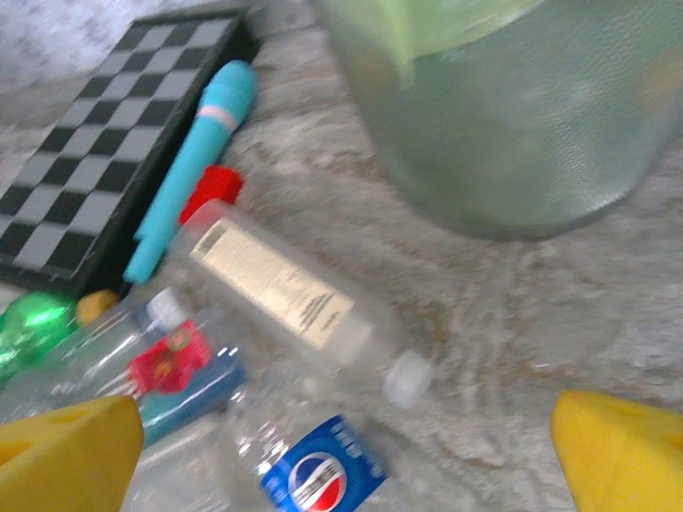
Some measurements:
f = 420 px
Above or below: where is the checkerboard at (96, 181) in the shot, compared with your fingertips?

above

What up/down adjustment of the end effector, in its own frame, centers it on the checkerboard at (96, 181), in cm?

3.0 cm down

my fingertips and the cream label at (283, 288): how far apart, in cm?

about 16.9 cm

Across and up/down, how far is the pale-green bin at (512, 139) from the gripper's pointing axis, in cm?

7.9 cm right, 3.9 cm up

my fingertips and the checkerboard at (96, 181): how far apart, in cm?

about 38.9 cm

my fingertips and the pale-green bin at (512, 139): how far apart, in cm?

about 15.7 cm

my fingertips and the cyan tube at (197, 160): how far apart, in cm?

about 34.1 cm

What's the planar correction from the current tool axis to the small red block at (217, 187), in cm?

11.2 cm left, 3.0 cm down

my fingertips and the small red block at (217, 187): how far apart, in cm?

about 31.3 cm

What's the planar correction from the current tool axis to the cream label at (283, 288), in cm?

3.7 cm left, 5.6 cm down

